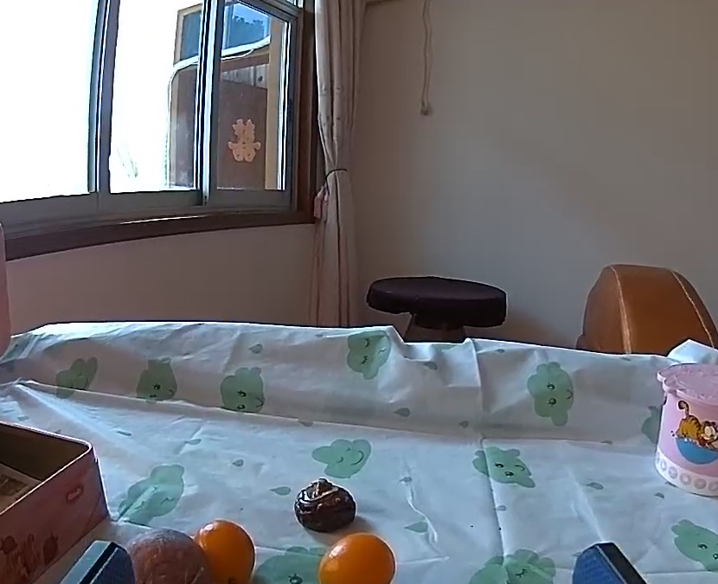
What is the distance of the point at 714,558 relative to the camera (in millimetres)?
253

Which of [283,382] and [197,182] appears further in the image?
[197,182]

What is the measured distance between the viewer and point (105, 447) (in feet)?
1.250

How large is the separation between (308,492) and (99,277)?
139.1 centimetres

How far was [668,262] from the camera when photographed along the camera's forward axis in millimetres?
2200

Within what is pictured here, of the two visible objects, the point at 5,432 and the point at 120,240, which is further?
the point at 120,240

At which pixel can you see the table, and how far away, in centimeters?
[520,403], 45.0 centimeters

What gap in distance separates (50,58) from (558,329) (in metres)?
2.383

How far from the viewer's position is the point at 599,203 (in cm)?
231.0

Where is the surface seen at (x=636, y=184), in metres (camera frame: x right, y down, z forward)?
(1.280, -0.552, 2.221)

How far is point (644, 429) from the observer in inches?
16.95

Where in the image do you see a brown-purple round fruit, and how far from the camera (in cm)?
(169, 578), 19.6 cm

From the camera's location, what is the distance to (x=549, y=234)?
7.974 ft

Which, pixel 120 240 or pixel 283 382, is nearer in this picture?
pixel 283 382

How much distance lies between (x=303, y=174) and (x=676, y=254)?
180.0cm

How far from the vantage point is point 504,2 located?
7.686ft

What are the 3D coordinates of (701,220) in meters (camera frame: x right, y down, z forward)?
(1.582, -0.409, 2.107)

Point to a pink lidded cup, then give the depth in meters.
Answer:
(710, 439), 0.328 meters

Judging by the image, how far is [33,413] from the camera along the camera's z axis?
43.4 cm

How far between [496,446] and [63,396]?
16.45 inches

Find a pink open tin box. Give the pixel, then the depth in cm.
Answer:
(1, 559), 20.1 cm
